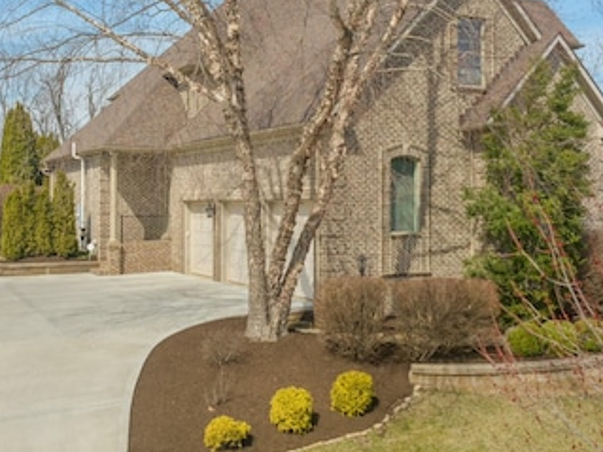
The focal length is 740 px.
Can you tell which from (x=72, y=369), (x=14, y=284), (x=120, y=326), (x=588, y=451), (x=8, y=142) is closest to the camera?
(x=588, y=451)

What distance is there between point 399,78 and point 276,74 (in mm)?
3478

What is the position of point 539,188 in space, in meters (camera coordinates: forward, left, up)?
(12.80, -4.19, 0.67)

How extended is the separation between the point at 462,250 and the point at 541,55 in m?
4.40

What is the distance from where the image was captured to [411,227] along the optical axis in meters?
15.4

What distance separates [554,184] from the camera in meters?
12.7

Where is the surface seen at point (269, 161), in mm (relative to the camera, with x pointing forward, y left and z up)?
(16218, 701, 1428)

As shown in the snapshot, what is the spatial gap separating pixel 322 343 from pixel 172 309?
184 inches

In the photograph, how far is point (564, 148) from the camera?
13090mm

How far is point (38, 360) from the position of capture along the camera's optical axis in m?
10.7

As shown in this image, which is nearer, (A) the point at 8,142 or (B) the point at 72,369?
(B) the point at 72,369

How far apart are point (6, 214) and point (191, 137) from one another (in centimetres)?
681

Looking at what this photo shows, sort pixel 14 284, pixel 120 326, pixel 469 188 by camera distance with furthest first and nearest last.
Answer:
1. pixel 14 284
2. pixel 469 188
3. pixel 120 326

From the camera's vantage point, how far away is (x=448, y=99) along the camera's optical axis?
15936 millimetres

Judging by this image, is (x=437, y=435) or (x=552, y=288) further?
(x=552, y=288)

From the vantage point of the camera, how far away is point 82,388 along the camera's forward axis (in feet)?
32.1

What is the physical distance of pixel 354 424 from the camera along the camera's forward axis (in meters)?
8.96

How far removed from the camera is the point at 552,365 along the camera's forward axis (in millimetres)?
9814

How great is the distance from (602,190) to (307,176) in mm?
6982

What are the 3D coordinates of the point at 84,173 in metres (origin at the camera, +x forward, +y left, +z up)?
(25.37, 7.43, 1.83)

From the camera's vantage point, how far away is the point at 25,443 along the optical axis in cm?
841

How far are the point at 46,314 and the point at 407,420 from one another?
7.92 meters

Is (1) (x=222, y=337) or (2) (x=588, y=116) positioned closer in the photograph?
(1) (x=222, y=337)
